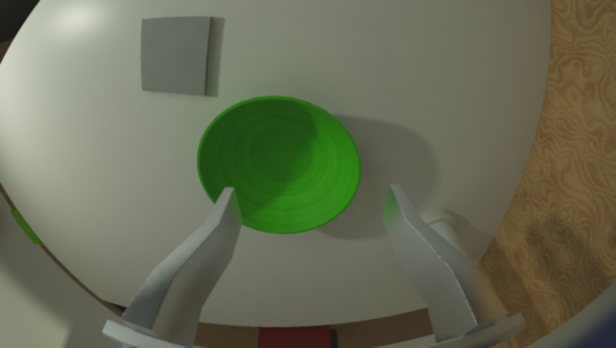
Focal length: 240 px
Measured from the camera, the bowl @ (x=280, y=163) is 0.288 m away.
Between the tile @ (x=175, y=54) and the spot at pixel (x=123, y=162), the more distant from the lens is the spot at pixel (x=123, y=162).
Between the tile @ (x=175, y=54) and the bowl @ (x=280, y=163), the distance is 0.180 m.
